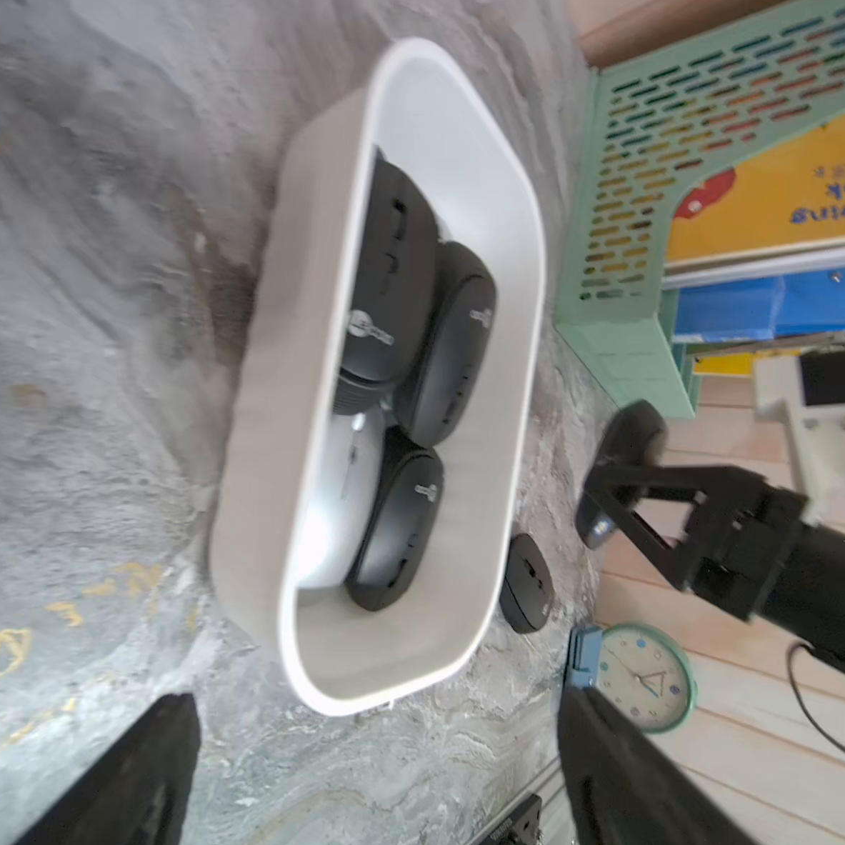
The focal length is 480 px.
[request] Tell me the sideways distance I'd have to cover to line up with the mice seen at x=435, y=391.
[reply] 1.1 inches right.
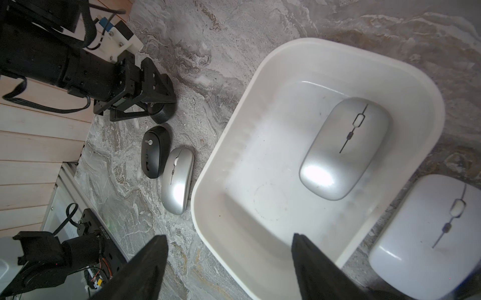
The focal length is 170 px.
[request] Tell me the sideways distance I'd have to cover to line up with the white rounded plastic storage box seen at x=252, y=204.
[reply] 1.2 inches right.
